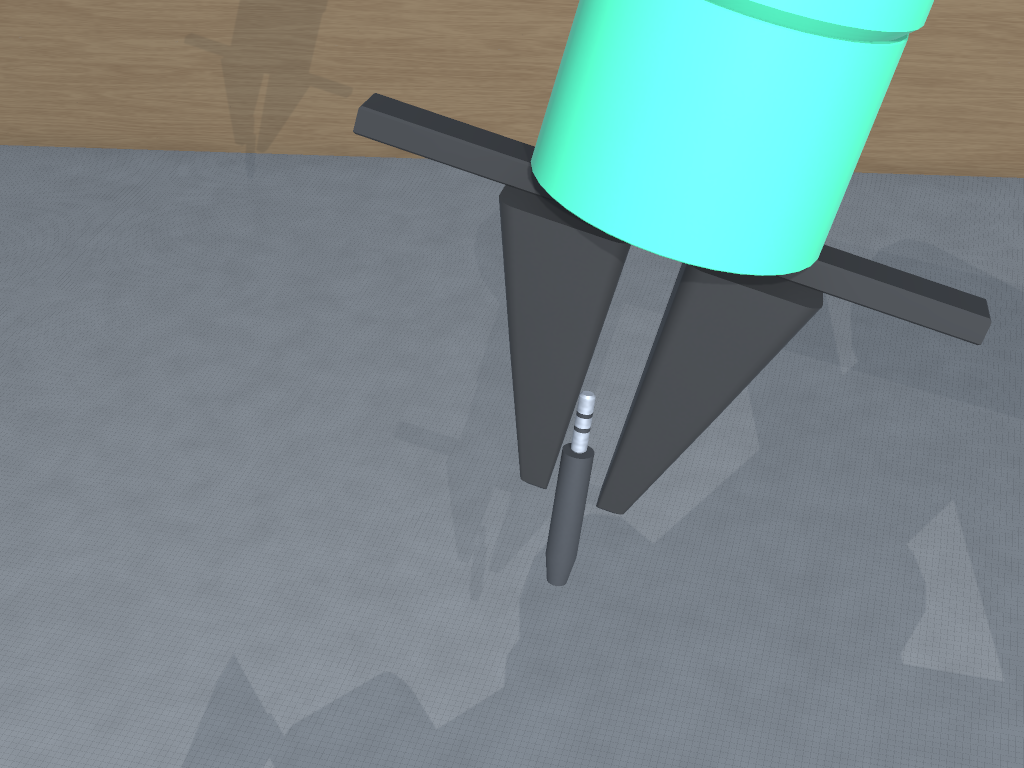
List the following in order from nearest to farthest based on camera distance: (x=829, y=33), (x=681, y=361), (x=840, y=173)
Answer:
(x=829, y=33)
(x=840, y=173)
(x=681, y=361)

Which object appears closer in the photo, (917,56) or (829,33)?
(829,33)

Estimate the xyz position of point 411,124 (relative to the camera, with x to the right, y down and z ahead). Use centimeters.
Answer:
(-2.0, -5.1, 30.6)

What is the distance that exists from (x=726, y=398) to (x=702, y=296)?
0.94 inches

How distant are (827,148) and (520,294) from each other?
0.07m

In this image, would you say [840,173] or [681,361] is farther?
[681,361]

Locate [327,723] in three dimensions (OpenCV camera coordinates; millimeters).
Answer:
(-228, 420, 1925)

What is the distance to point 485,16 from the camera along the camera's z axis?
3.01 metres

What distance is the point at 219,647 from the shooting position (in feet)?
6.69

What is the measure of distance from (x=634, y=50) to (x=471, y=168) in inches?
1.92

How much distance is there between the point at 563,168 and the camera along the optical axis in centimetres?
28.8

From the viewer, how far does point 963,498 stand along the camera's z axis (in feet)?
7.42

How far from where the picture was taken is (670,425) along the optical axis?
12.52 inches

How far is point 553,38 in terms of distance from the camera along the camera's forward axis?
9.897 ft

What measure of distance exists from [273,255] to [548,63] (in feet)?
2.19

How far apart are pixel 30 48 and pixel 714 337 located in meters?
3.10

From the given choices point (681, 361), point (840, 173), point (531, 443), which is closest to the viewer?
point (840, 173)

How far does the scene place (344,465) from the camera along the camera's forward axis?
2354 millimetres

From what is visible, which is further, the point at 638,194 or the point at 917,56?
the point at 917,56

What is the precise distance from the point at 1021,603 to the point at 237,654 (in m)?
1.04

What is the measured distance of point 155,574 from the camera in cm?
215.8

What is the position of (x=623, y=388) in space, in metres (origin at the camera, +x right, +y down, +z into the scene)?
(0.180, 0.007, 2.507)

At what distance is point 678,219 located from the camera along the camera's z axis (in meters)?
0.28
